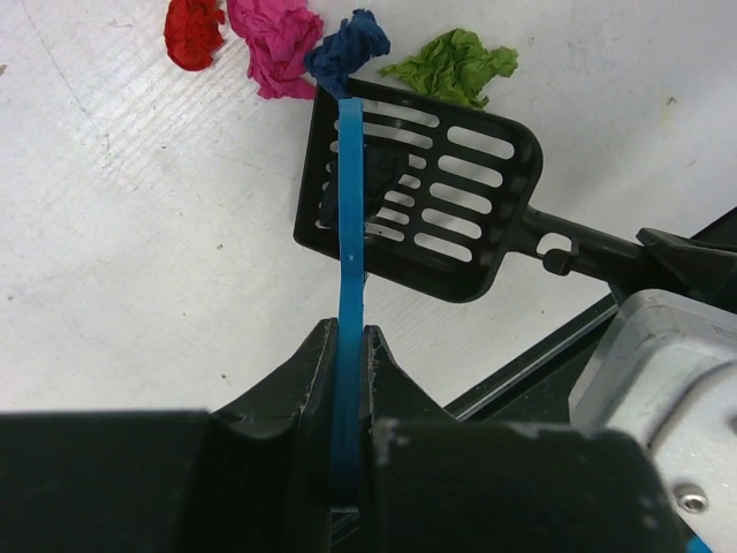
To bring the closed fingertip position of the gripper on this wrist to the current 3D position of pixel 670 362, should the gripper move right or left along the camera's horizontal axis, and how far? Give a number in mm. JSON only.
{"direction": "right", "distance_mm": 63}

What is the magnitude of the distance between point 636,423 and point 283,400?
7.1cm

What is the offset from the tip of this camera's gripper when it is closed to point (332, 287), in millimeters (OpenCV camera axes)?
(-17, -13, 149)

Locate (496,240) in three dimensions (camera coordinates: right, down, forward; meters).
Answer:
(0.066, -0.021, 0.230)

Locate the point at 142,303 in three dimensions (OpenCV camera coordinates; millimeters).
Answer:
(-139, 14, 280)

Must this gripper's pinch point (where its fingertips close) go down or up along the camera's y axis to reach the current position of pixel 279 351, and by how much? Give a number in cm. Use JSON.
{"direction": "down", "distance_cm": 3.2}

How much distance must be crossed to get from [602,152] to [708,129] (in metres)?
0.08

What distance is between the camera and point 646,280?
21.8cm

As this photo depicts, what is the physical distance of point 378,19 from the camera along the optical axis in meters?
0.23

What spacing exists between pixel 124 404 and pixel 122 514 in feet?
1.07

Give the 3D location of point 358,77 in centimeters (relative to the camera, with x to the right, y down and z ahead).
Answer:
(-0.4, -11.0, 24.3)

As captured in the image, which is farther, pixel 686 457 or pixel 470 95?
pixel 470 95

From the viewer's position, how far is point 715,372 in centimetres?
8.3

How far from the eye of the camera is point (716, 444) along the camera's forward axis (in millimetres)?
84

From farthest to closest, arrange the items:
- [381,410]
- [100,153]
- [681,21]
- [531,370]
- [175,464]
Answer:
1. [531,370]
2. [681,21]
3. [100,153]
4. [381,410]
5. [175,464]

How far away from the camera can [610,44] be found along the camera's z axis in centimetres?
25.9

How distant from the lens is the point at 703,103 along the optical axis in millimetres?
285

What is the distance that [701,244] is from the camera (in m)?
0.21

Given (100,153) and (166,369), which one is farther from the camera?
(166,369)

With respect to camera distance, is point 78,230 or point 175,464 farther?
point 78,230

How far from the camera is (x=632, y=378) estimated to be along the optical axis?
0.09 meters

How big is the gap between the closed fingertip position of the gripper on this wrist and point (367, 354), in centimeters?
4.1

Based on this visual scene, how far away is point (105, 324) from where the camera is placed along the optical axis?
0.28m

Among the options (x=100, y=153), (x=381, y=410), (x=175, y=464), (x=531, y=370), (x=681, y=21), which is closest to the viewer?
(x=175, y=464)

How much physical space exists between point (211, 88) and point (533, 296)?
0.25 metres

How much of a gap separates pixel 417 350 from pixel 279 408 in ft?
0.87

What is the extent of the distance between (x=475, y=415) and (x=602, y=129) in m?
0.24
